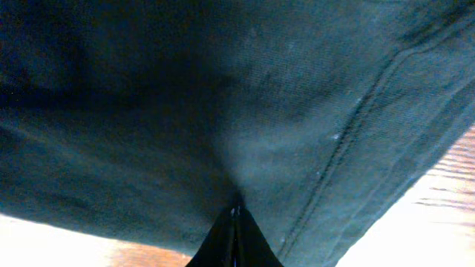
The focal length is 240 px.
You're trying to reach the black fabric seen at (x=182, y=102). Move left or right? Left, that's it.
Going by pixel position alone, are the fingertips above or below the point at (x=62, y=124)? In the picture, the fingertips are below the point at (x=62, y=124).
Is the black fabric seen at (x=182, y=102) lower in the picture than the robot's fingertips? No.
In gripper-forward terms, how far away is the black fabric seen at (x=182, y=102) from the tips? Approx. 1.3 centimetres.
